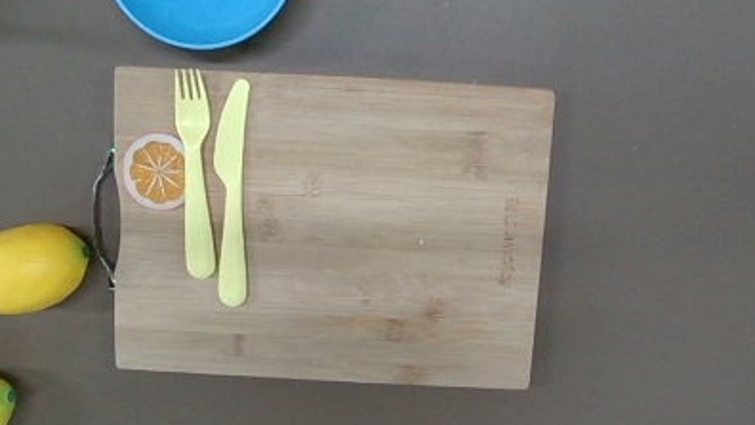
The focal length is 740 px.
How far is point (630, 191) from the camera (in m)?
0.577
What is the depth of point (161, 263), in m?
0.567
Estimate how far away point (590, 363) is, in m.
0.594
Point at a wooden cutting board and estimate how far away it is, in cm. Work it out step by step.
Pixel: (395, 193)
Edges: (121, 217), (542, 239)
Span in the image = sqrt((542 - 121)^2 + (239 - 217)^2) = 422 px
Real span: about 32.2 cm
Distance = focal length * real span / span in the image = 740 * 32.2 / 422 = 56.5 cm
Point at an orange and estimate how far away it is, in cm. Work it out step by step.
Pixel: (155, 162)
Edges: (153, 134), (153, 208)
Span in the image = 208 - 134 = 74 px
Real span: about 5.6 cm
Distance = focal length * real span / span in the image = 740 * 5.6 / 74 = 56.0 cm
